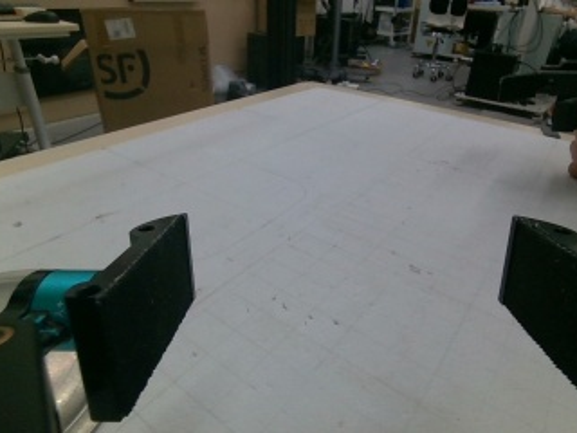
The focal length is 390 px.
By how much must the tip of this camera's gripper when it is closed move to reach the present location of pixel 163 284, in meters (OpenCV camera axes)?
(-0.043, 0.008, -0.028)

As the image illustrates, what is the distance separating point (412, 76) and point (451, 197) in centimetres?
398.8

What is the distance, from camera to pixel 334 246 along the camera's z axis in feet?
0.902

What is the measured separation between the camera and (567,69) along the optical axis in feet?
1.162

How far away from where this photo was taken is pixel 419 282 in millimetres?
243

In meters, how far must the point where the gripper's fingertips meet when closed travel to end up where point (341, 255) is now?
0.156

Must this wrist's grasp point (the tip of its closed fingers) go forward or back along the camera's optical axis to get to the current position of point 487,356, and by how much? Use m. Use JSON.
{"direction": "forward", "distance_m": 0.081}

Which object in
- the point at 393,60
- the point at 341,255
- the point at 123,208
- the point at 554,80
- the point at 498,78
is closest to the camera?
the point at 341,255

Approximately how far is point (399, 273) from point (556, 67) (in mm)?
282

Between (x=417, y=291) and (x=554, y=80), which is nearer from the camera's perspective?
(x=417, y=291)

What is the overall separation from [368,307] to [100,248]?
0.180 meters

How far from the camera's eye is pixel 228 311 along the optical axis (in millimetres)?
218

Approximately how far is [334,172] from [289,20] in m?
1.201

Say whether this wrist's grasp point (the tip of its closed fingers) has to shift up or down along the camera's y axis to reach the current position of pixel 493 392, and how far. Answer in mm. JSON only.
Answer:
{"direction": "down", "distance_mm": 75}

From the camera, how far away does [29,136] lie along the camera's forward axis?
2.081 m

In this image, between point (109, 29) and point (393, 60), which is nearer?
point (109, 29)

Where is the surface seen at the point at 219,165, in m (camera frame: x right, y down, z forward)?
(-0.068, -0.051, 0.392)

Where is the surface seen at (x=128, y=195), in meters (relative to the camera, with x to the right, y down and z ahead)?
(-0.133, -0.017, 0.332)

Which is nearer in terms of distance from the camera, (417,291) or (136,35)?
(417,291)

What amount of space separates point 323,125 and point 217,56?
2859mm

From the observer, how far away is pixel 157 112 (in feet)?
6.239

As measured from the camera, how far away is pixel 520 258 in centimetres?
9.0

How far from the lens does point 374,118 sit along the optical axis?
54.8 centimetres

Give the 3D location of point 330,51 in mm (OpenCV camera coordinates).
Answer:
(403, -1556, 3651)

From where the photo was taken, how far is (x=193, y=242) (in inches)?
10.79

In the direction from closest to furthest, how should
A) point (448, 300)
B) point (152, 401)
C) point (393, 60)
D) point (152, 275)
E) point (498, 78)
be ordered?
point (152, 275) → point (152, 401) → point (448, 300) → point (498, 78) → point (393, 60)

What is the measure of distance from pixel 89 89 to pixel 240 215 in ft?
8.512
